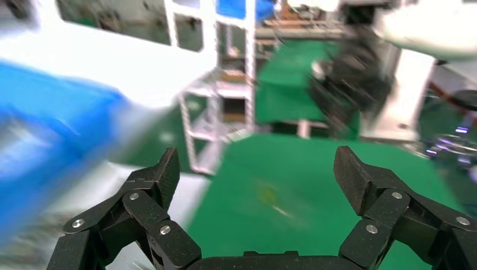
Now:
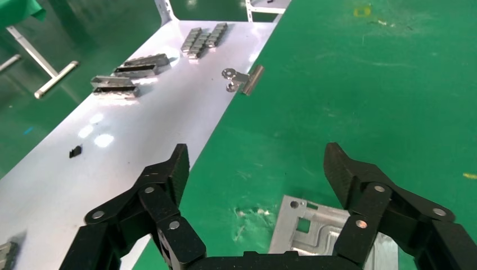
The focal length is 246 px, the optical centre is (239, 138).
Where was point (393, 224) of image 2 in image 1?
on the gripper
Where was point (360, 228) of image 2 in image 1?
on the gripper
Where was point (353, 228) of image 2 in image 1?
on the gripper
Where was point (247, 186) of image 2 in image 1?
out of view
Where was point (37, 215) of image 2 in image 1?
out of view
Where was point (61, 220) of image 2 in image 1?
out of view
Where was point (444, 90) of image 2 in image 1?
out of view
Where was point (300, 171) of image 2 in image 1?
out of view
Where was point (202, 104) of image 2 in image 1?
out of view
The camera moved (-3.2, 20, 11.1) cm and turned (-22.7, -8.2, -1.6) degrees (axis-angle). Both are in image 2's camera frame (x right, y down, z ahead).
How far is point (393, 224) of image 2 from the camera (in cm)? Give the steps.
Match in image 1: it moves with the camera, so can't triangulate
Depth by eye ≈ 10.3 cm
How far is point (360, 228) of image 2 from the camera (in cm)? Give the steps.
Match in image 1: it moves with the camera, so can't triangulate
Depth by eye ≈ 8.7 cm
